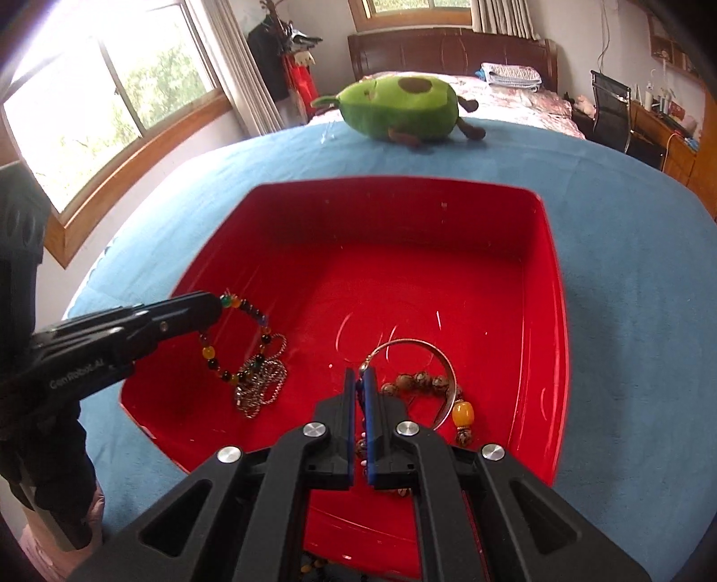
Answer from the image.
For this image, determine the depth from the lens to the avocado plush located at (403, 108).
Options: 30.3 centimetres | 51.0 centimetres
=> 30.3 centimetres
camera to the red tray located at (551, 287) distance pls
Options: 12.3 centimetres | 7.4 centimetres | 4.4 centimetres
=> 12.3 centimetres
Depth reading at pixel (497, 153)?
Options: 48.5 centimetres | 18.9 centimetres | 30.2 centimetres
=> 30.2 centimetres
